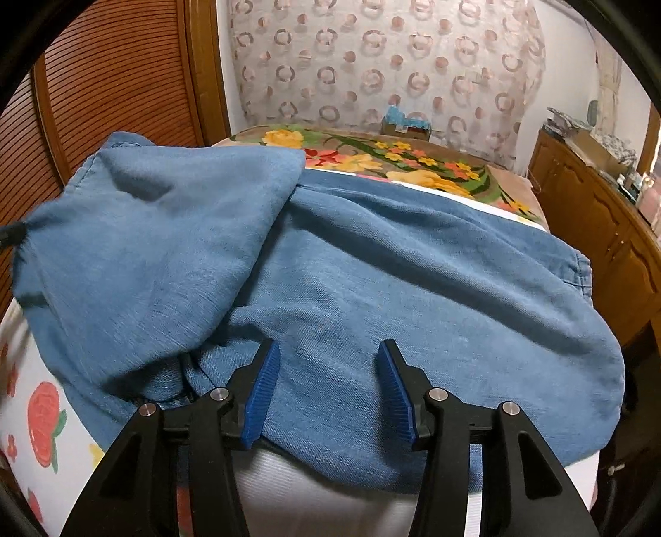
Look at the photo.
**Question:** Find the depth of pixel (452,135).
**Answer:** 1371 mm

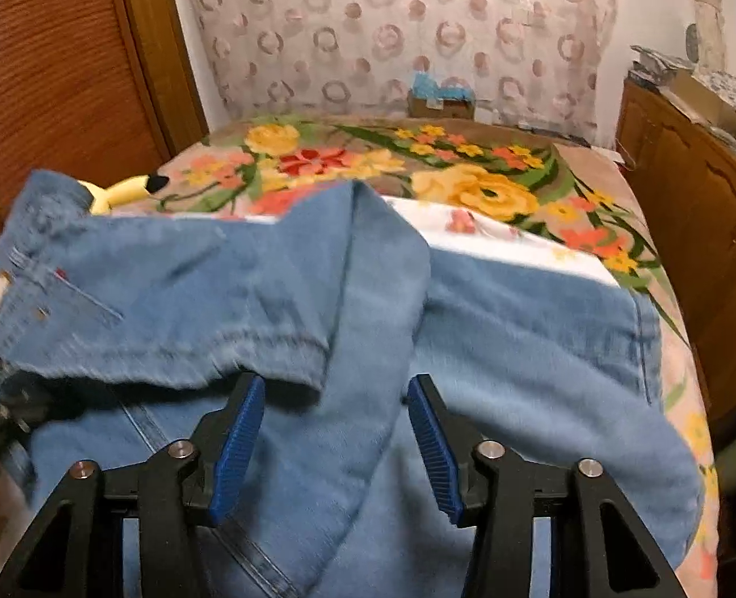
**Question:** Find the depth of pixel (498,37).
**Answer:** 1227 mm

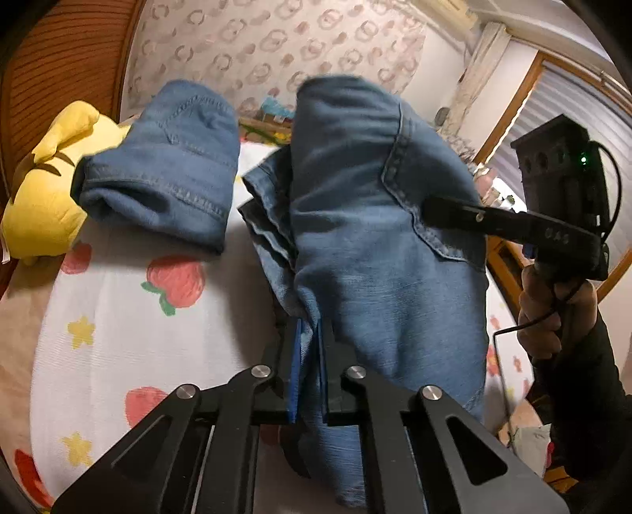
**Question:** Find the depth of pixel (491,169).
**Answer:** 1298 mm

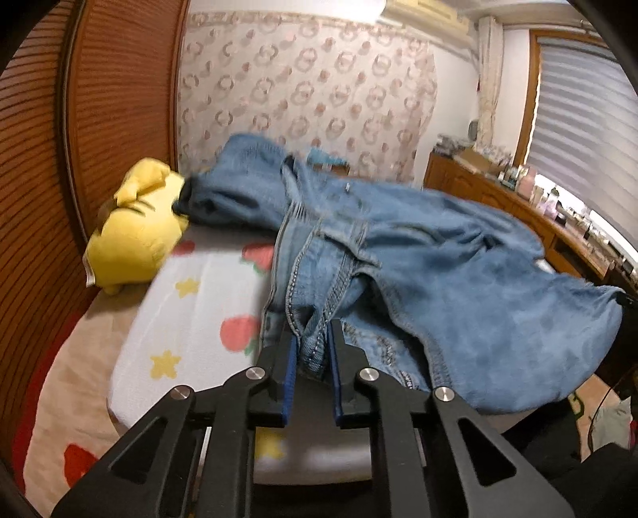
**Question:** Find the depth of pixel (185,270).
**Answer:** 208 mm

